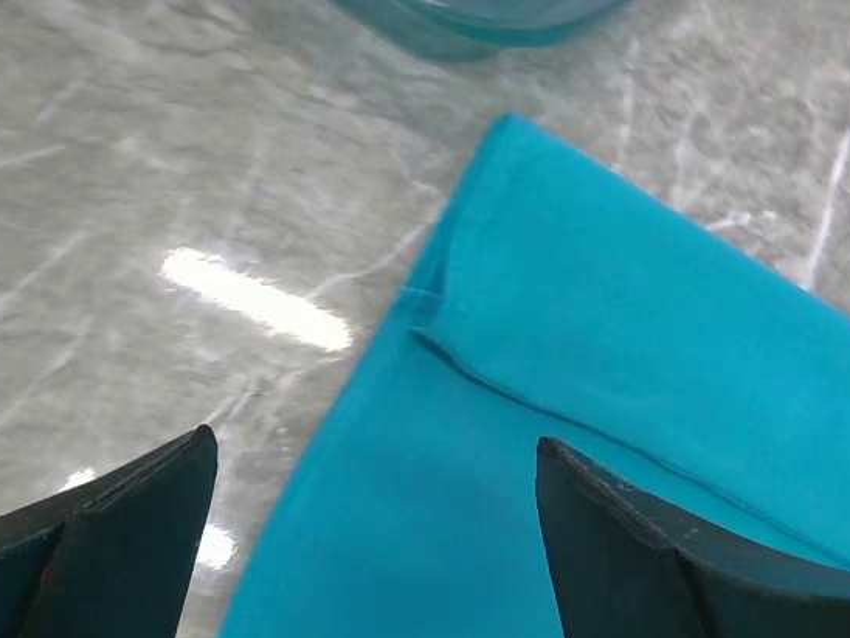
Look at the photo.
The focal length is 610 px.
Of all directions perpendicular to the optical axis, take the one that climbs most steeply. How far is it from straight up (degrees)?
approx. 78 degrees
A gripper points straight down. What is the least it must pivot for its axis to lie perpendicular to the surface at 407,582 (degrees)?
approx. 0 degrees
